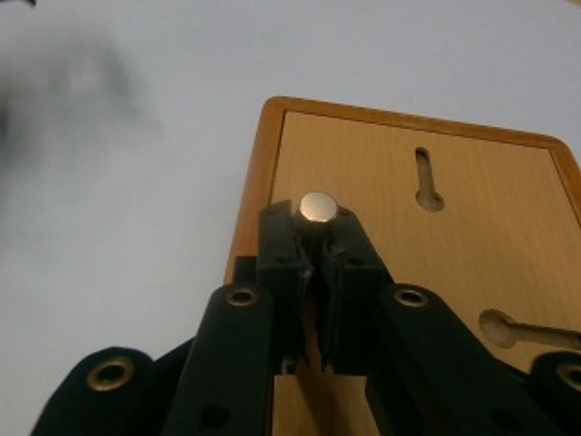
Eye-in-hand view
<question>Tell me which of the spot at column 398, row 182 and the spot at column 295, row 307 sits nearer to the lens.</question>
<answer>The spot at column 295, row 307</answer>
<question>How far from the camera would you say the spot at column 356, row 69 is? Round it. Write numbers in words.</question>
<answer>Twenty-eight centimetres</answer>
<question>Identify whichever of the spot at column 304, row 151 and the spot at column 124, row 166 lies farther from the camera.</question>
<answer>The spot at column 124, row 166</answer>
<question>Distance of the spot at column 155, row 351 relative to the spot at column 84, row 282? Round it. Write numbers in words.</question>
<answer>Five centimetres</answer>
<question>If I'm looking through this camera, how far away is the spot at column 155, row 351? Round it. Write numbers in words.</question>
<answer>Sixteen centimetres</answer>
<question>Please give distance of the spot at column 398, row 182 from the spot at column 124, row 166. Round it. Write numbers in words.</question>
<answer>Sixteen centimetres</answer>
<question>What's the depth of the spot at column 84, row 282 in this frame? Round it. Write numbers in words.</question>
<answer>Eighteen centimetres</answer>
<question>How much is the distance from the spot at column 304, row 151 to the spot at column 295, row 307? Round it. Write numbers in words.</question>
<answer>Seven centimetres</answer>
